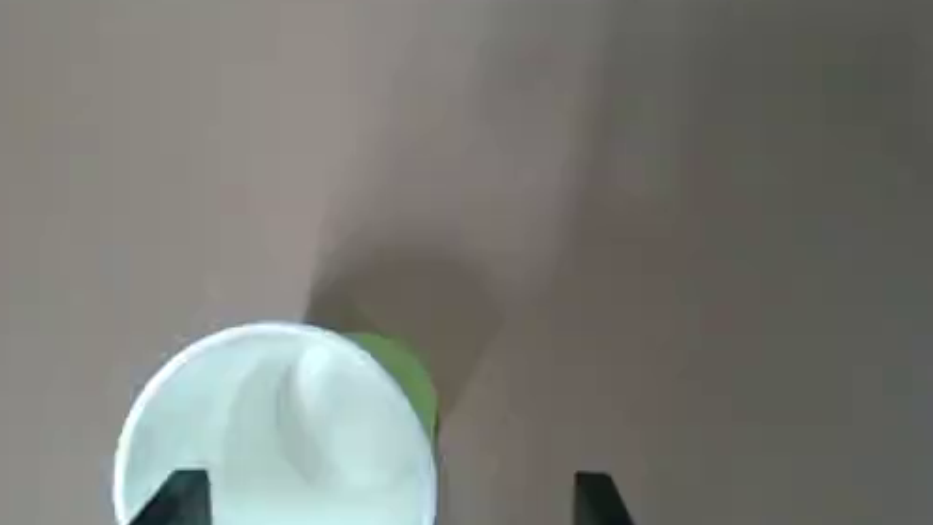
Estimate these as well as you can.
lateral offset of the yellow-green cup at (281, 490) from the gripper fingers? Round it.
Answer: 0.04 m to the left
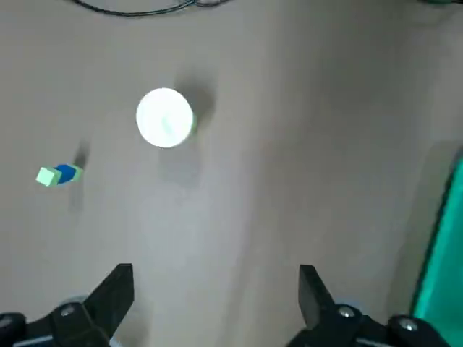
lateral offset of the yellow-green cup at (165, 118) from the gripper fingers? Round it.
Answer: 0.08 m to the left
